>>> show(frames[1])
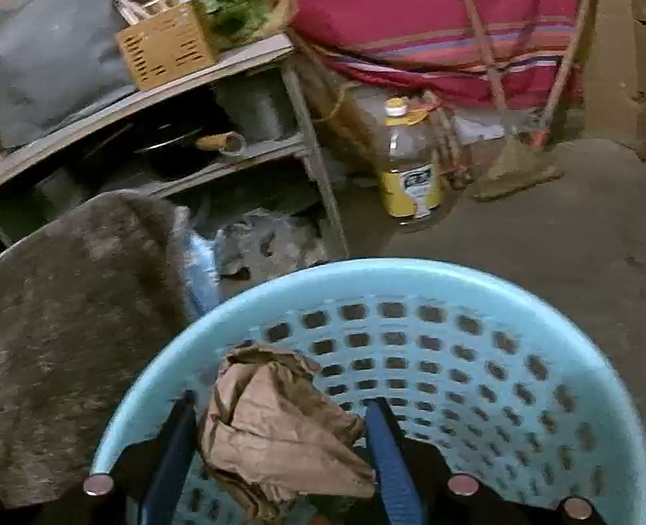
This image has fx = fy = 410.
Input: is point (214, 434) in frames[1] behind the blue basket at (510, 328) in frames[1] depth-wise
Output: no
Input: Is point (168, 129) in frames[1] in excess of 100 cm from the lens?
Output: no
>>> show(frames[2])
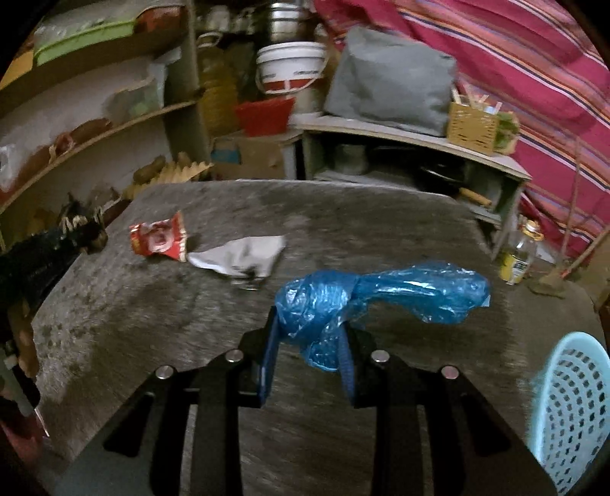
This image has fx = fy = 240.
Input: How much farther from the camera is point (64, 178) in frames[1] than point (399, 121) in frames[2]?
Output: 15.3 cm
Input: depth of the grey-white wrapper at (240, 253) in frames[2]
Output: 26.0 cm
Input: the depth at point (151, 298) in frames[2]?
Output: 24.1 cm
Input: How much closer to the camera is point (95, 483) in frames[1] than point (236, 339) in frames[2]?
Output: 13.6 cm
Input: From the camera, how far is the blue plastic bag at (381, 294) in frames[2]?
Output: 10.9 cm
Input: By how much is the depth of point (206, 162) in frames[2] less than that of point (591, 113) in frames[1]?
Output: 35.5 cm
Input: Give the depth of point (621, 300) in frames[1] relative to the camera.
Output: 74.3 cm
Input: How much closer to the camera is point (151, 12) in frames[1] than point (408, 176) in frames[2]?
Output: 19.1 cm
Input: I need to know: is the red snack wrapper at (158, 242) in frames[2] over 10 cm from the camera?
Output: yes
